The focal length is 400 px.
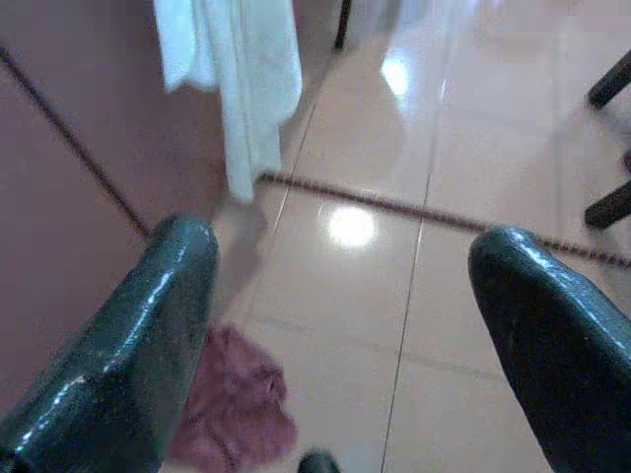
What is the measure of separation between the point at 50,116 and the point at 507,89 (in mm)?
953

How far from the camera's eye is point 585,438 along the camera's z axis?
0.063 meters

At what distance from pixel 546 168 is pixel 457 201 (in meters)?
0.226

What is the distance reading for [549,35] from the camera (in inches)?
39.80

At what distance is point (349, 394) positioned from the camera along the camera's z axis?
0.684m

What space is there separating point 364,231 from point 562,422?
2.450ft

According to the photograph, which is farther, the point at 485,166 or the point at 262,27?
the point at 485,166

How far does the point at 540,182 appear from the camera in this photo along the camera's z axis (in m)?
0.865

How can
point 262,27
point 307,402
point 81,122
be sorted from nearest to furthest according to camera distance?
1. point 81,122
2. point 262,27
3. point 307,402

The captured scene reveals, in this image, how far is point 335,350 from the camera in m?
0.713

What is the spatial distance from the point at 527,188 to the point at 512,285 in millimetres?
886

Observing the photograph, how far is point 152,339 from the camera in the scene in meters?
0.063

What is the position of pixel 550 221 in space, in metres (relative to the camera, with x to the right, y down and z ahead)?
(0.488, -0.032, 0.837)

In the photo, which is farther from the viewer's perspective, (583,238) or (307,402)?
(583,238)

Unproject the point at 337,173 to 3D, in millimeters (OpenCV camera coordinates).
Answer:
(41, -132, 849)

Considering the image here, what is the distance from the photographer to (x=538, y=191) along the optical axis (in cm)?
85.7

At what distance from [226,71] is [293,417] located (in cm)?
53.2

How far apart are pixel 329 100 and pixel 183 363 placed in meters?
0.901

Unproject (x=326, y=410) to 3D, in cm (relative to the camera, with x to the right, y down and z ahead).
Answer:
(1.5, 29.1, 66.9)

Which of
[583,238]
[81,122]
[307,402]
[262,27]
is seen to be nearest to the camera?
[81,122]

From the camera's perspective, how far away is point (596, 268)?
81.2 centimetres

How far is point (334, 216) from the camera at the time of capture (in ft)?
2.690

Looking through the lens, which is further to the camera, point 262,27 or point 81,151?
point 262,27
